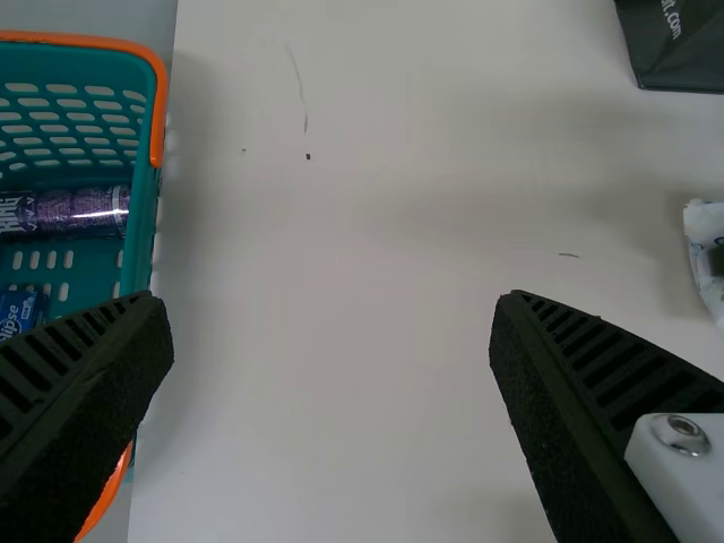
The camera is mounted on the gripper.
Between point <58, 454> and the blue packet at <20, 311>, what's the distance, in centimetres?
Around 47.3 centimetres, point to point.
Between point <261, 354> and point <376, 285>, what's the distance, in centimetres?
Around 10.9 centimetres, point to point.
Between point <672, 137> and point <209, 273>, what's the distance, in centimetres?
Around 48.1 centimetres, point to point.
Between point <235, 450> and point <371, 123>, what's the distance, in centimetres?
Around 30.8 centimetres, point to point.
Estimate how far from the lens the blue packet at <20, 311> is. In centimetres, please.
Approximately 43.9 centimetres.
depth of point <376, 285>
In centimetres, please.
Its depth is about 37.6 centimetres.
